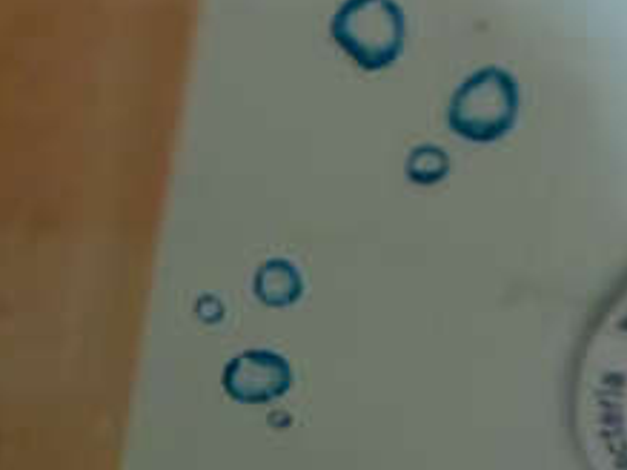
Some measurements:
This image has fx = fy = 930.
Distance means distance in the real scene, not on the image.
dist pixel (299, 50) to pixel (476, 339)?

~19 mm.

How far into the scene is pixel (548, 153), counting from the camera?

~54 mm.

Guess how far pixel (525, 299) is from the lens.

~56 mm.

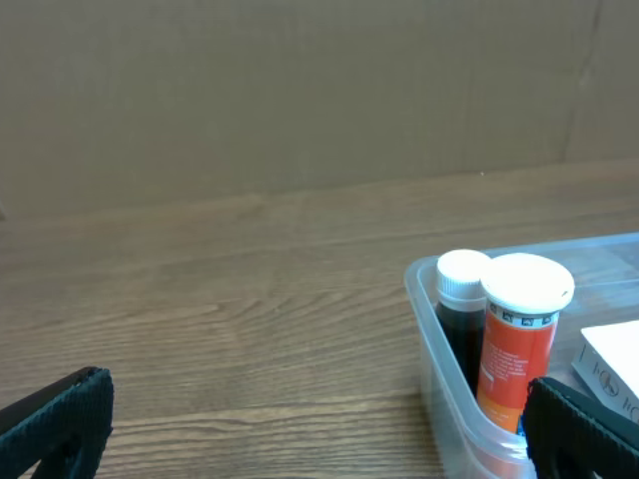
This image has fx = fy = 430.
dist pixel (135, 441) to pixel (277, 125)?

~408 mm.

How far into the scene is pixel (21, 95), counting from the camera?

~528 mm.

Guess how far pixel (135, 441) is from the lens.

~281 mm.

